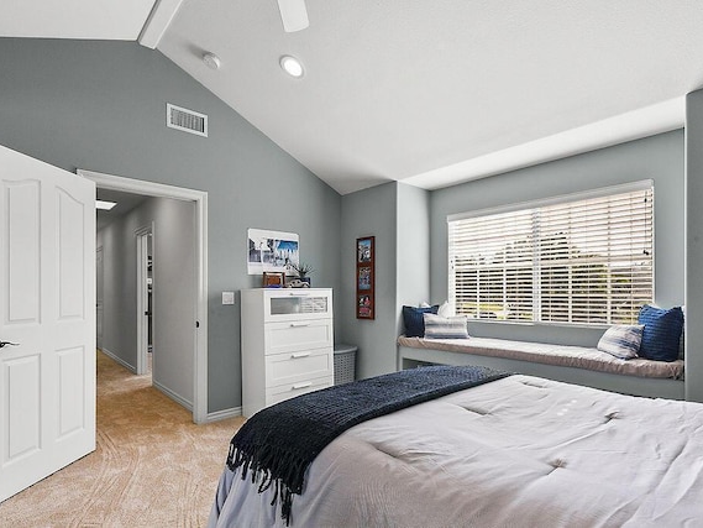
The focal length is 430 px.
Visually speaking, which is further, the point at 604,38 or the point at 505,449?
the point at 604,38

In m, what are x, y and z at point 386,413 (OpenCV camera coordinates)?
(0.13, 0.57, 1.67)

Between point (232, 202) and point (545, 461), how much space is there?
332 cm

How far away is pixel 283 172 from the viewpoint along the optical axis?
434 centimetres

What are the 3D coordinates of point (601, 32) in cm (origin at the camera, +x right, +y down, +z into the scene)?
(133, -124, 236)

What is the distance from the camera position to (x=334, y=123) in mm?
3694

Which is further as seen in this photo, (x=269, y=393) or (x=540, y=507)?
(x=269, y=393)

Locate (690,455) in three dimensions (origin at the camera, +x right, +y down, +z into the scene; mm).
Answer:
(1019, 577, 1338)

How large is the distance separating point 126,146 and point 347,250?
2.41 m

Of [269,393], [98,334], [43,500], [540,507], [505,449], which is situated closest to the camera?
[540,507]

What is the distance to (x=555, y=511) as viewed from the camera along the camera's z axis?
1.02 metres

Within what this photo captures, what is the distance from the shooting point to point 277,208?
427 cm

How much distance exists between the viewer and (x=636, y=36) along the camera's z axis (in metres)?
2.33

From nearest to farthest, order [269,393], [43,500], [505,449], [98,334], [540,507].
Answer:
1. [540,507]
2. [505,449]
3. [43,500]
4. [269,393]
5. [98,334]

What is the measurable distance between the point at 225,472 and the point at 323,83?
2.69m

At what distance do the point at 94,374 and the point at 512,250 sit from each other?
370 cm

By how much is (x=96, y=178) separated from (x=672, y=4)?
3.63 meters

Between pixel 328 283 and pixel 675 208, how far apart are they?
307cm

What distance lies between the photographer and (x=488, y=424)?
1.61 metres

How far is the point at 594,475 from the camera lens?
1179mm

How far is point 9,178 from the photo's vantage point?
2.43 meters

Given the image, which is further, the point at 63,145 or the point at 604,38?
the point at 63,145

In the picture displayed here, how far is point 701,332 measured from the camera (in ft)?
8.48
